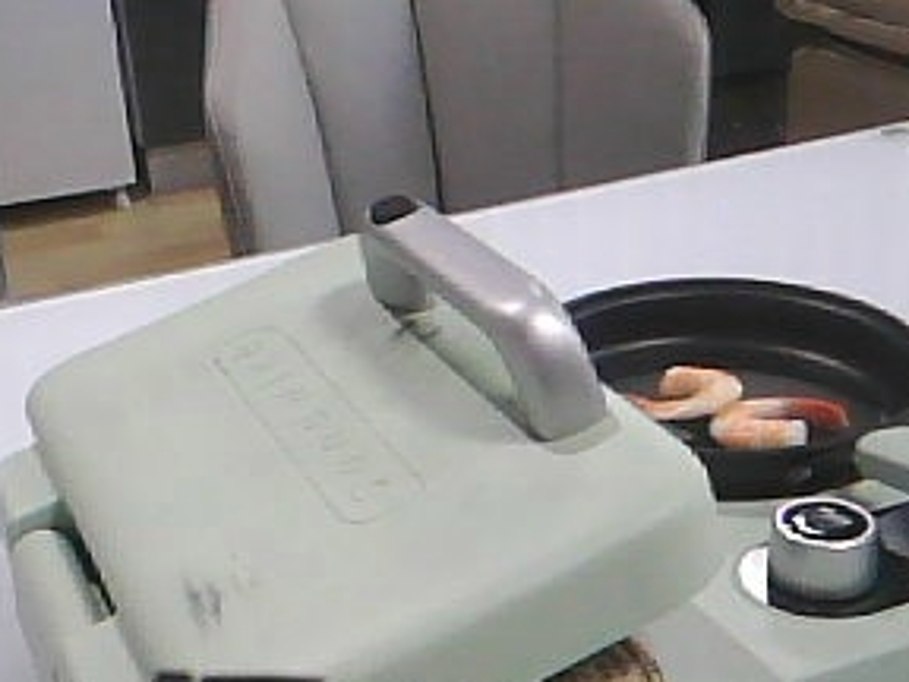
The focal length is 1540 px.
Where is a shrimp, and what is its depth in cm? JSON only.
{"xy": [765, 421], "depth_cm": 59.0}
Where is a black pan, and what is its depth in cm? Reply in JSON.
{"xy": [793, 342], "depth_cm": 66.2}
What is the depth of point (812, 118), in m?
1.99
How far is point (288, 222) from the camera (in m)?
1.39
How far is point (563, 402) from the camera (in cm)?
44.8
